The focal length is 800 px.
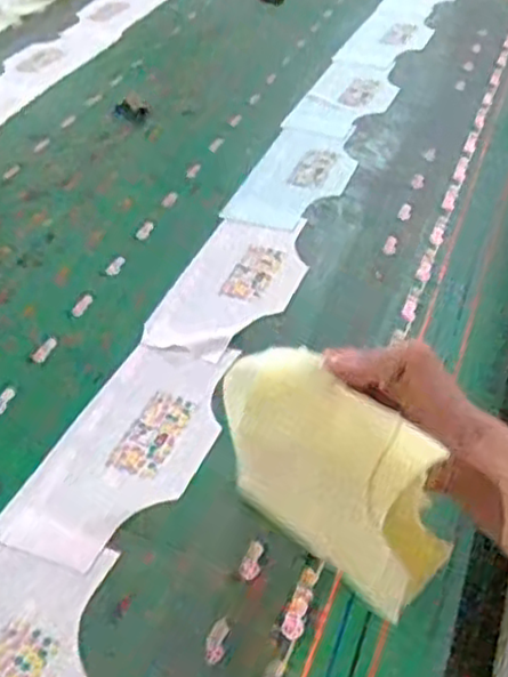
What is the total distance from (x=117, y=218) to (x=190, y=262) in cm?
12.5

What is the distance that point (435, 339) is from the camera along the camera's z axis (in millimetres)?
902

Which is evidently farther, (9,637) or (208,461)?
(208,461)

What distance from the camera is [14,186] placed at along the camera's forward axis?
107.8 cm

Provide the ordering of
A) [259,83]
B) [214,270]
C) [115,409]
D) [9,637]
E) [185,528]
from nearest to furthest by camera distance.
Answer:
1. [9,637]
2. [185,528]
3. [115,409]
4. [214,270]
5. [259,83]

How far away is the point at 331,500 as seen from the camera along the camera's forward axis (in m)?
0.546

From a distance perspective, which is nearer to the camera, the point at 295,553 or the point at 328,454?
the point at 328,454

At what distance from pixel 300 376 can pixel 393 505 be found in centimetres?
9.9

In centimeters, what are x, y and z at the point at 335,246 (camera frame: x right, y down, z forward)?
(9.9, -11.4, 97.3)

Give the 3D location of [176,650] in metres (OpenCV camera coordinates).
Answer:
(-0.060, 0.239, 0.639)

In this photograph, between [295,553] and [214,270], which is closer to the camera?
[295,553]

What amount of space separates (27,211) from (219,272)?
284mm

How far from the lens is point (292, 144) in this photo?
114.4cm

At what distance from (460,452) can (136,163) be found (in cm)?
76.9

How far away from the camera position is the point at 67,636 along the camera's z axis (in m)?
0.646

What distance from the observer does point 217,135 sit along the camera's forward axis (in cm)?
117.1

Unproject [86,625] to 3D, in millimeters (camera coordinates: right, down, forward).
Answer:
(-131, 224, 652)

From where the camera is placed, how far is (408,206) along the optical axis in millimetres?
1030

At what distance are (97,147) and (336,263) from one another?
0.435 m

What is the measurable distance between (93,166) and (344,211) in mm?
373

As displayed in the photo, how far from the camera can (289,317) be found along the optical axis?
0.873m

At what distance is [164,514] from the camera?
0.724 metres

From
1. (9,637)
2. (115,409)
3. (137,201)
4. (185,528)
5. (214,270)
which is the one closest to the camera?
(9,637)
